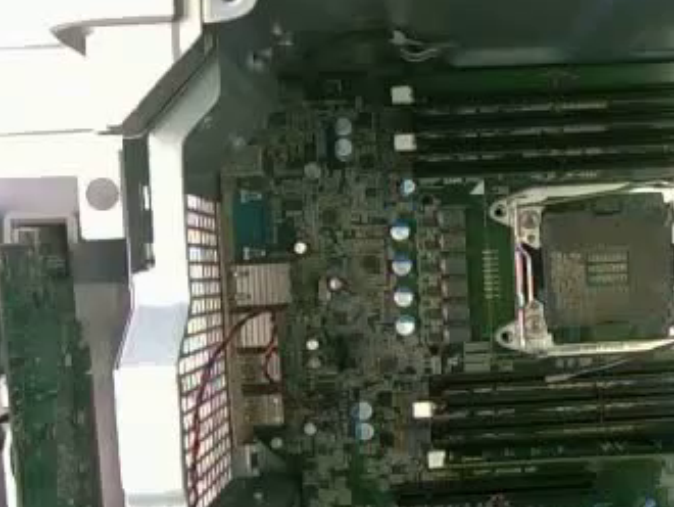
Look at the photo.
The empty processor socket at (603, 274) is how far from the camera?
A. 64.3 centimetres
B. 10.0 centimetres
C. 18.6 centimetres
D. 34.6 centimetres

D.

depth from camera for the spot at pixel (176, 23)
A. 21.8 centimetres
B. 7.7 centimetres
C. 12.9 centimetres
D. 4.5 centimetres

A.

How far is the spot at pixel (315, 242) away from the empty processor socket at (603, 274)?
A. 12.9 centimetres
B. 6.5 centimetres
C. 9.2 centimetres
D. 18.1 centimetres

A.

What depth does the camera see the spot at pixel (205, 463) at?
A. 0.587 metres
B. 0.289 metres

B.

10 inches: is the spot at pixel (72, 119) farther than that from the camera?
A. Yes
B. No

A.

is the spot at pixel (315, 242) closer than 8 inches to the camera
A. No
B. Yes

A.

